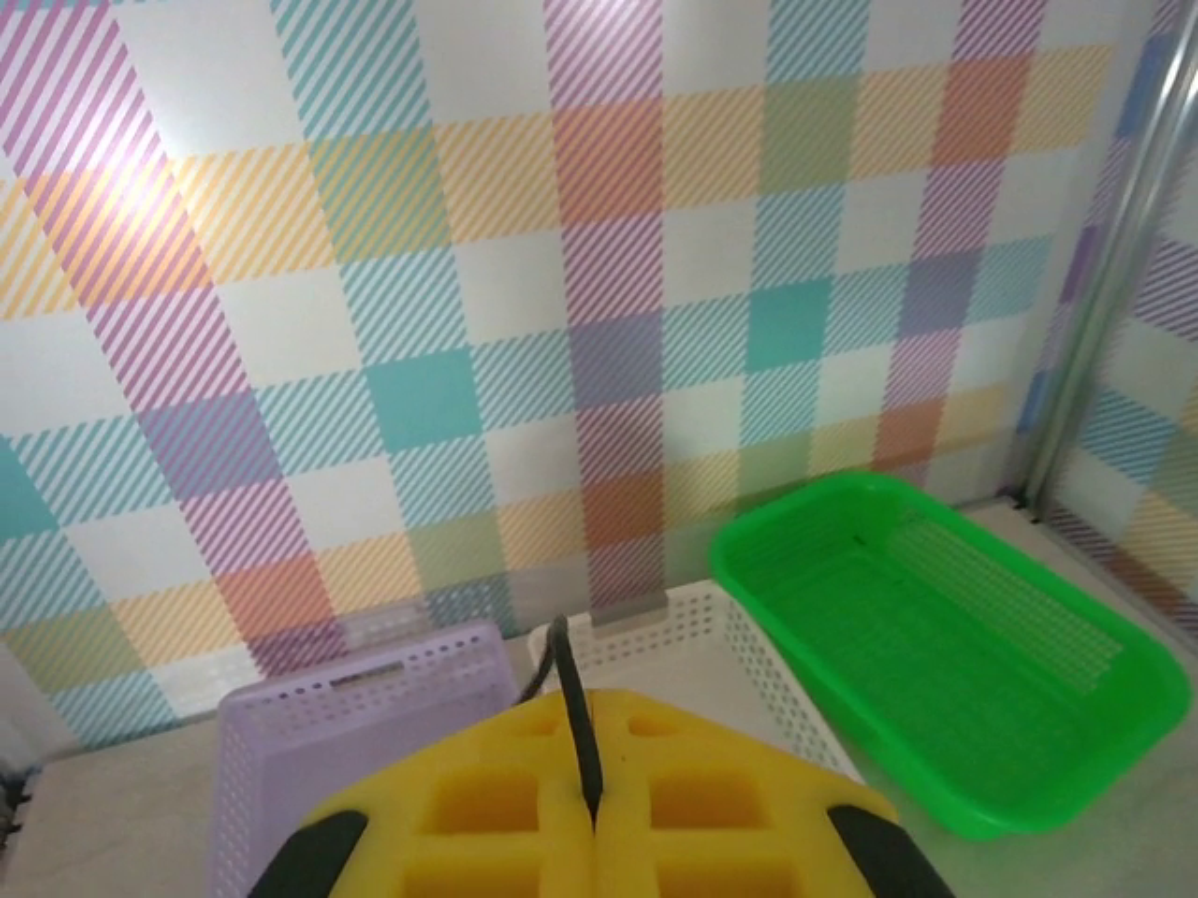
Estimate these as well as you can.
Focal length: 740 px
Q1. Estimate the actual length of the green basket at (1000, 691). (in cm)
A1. 37.0 cm.

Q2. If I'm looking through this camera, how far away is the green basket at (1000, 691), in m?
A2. 0.697 m.

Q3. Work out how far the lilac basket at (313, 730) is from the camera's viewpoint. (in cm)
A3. 69.6 cm.

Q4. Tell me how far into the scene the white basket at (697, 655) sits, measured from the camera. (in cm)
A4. 75.3 cm.

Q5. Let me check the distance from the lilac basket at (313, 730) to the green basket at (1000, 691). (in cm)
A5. 65.7 cm.

